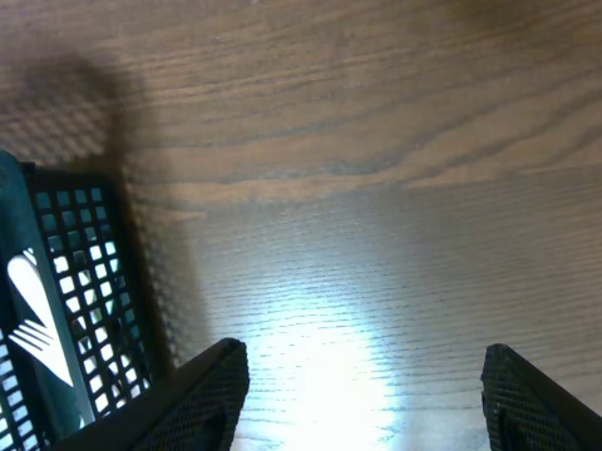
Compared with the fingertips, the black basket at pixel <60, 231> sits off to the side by 17 cm to the left.
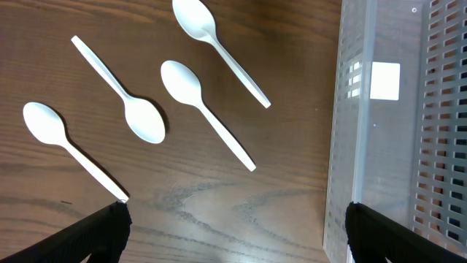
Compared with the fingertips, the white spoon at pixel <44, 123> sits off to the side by 23 cm to the left.
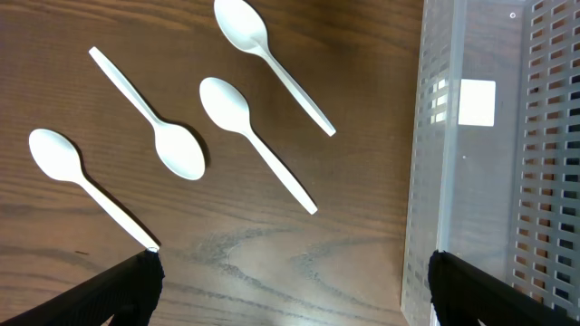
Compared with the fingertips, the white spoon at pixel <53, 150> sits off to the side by 23 cm to the left.
